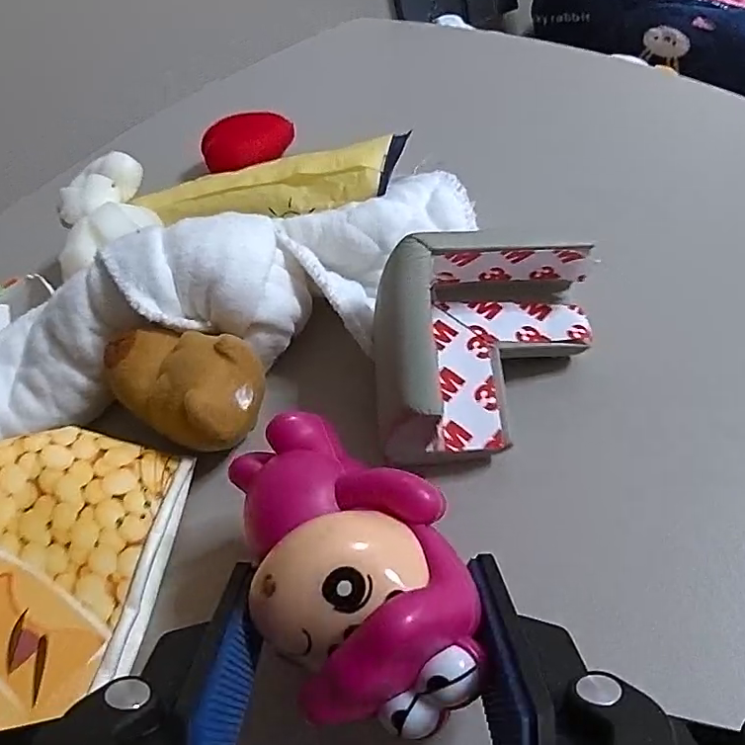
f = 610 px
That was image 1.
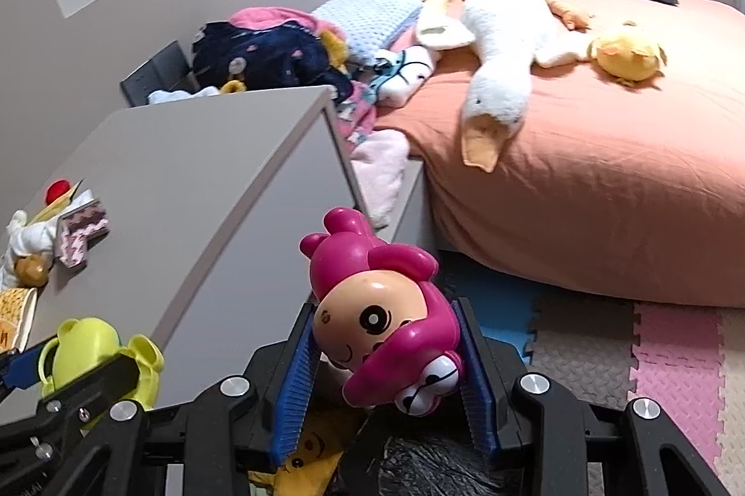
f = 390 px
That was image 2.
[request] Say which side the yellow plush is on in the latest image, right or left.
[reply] right
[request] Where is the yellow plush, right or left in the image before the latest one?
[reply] left
